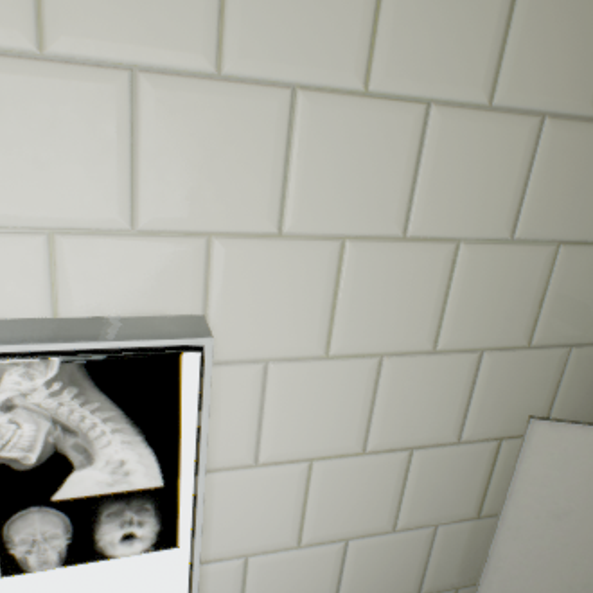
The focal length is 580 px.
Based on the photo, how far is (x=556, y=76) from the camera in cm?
108

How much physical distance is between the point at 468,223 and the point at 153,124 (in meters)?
0.62

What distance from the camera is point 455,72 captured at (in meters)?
1.02

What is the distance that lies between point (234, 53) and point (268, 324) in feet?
1.54

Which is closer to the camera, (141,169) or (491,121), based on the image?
(141,169)

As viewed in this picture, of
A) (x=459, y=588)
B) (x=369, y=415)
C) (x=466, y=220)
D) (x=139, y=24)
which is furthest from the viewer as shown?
(x=459, y=588)

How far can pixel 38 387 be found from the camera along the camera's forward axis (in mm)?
885

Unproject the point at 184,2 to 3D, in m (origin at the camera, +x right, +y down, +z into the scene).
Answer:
(-0.16, -0.42, 0.85)

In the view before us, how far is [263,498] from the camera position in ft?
4.06

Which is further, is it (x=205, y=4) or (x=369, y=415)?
(x=369, y=415)

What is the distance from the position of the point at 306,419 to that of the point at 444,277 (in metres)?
0.41

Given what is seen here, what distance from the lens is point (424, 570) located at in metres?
1.51

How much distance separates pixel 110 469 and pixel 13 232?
0.42m

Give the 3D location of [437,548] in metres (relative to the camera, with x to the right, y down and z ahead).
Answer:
(0.37, 0.67, 1.49)

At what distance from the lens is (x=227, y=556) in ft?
4.16

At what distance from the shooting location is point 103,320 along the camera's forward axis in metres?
0.96

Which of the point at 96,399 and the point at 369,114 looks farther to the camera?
the point at 369,114

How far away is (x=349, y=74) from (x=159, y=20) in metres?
0.31

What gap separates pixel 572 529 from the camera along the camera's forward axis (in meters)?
1.14

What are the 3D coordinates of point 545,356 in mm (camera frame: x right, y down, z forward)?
(584, 143, 1346)

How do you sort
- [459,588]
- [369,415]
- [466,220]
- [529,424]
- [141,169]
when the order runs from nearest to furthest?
[141,169] < [529,424] < [466,220] < [369,415] < [459,588]

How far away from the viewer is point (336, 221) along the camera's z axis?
105 centimetres

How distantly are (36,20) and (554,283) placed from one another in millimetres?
1093
